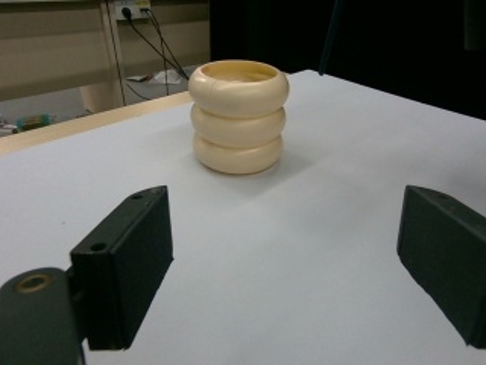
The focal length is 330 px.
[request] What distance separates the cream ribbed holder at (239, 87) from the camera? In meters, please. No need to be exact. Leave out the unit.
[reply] 0.30
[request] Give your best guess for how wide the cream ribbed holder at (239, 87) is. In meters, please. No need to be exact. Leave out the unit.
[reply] 0.10
